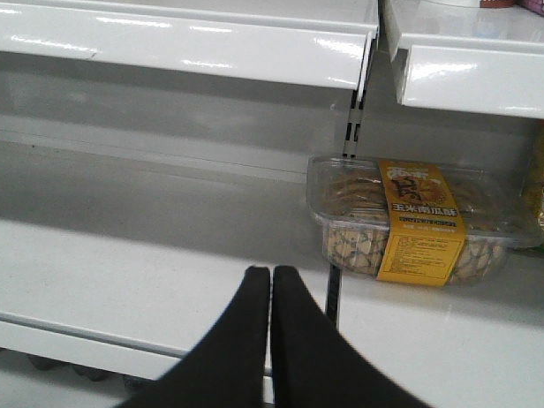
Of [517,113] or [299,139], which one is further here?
[299,139]

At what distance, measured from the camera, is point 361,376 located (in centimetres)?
6.9

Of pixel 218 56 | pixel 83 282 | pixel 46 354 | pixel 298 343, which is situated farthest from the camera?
pixel 83 282

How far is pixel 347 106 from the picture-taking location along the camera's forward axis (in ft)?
1.994

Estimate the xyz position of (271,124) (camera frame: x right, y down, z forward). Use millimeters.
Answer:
(-1, -118, 647)

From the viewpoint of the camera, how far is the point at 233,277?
500 mm

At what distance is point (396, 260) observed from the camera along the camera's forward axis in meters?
0.466

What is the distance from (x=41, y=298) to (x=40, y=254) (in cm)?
7.9

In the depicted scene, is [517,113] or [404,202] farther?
[404,202]

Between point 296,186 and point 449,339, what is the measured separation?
1.057 feet

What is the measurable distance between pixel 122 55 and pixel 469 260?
384 mm

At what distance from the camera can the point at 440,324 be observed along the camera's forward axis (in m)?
0.451

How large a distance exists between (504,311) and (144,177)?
0.522 m

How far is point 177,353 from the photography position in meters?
0.415

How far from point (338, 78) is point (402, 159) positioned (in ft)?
1.387

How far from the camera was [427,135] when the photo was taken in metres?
0.604

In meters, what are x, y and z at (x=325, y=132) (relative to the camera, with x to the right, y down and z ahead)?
(0.078, -0.106, 0.635)

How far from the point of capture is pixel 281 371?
0.087m

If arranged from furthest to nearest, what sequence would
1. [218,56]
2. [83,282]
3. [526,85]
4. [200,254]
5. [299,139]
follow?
[299,139], [200,254], [83,282], [218,56], [526,85]

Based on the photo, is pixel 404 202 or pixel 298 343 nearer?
pixel 298 343

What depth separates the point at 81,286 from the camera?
1.572 feet

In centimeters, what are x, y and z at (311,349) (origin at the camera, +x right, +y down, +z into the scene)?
(0.7, 2.6, 7.8)

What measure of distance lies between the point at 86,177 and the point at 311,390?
0.688m
